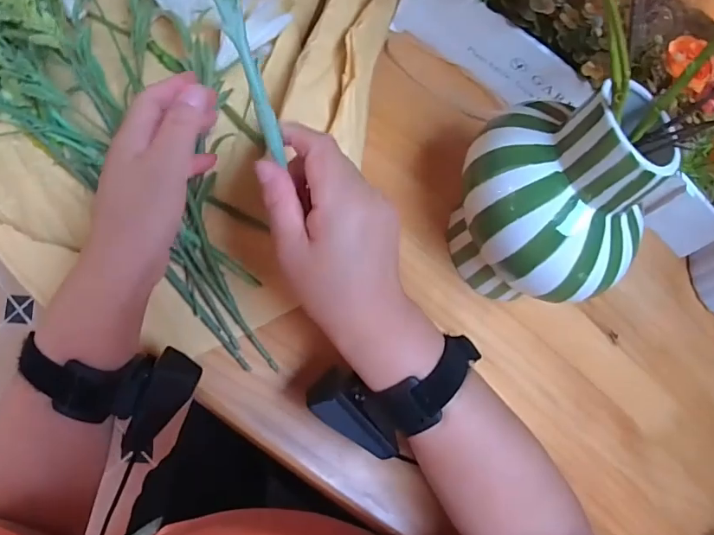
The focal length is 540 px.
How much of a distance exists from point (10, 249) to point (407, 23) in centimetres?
44.0

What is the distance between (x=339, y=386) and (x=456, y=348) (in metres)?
0.08

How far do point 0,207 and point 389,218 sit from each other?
28.6 centimetres

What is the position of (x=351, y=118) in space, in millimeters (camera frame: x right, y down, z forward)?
(-2, -111, 391)

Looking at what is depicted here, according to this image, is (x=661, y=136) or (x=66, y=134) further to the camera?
(x=66, y=134)

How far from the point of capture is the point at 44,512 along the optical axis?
0.25 meters

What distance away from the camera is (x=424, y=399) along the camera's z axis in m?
0.29

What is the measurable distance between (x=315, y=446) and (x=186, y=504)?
0.653 ft

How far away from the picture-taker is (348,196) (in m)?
0.27

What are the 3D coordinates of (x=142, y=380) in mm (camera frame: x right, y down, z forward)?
(-124, 68, 291)

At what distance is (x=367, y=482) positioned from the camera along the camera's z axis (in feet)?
1.24

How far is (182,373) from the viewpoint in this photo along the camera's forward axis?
1.009 ft

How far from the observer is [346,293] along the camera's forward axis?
0.28 meters

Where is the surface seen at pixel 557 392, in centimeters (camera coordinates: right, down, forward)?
(18.9, 11.1, 45.6)

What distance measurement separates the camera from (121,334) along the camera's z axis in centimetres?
27.8

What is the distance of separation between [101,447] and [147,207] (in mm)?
158

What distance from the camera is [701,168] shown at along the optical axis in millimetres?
470

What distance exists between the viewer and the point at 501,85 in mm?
526

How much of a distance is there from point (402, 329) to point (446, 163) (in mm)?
230
